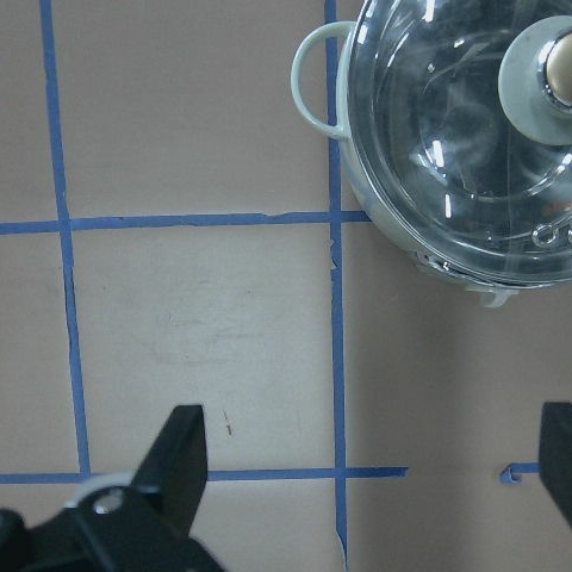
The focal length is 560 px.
### do the fingertips undershoot the lid when the gripper goes 11 centimeters forward? Format: JSON
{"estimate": true}

### Looking at the image, are the gripper's fingertips to the left or to the right of the lid? Format: JSON
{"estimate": "left"}

